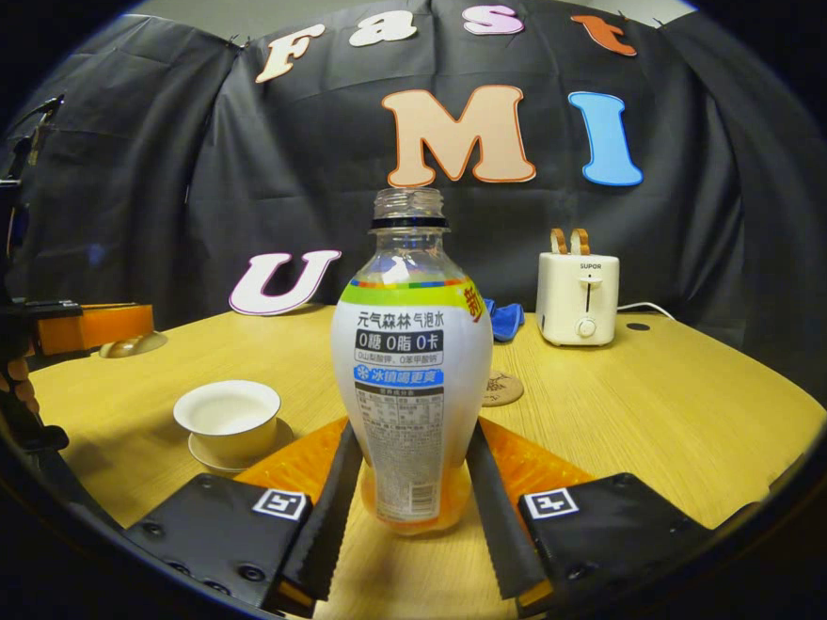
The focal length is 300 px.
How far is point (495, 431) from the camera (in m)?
0.119
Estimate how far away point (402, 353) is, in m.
0.089
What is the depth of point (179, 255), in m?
0.784
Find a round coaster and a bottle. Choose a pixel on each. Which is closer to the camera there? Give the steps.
Round coaster: at (503, 388), depth ~ 33.7 cm
Bottle: at (411, 329), depth ~ 9.0 cm
Comparison: 9.0 < 33.7
Closer to the camera: bottle
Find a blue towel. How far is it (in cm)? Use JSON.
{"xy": [508, 317], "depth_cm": 61.6}
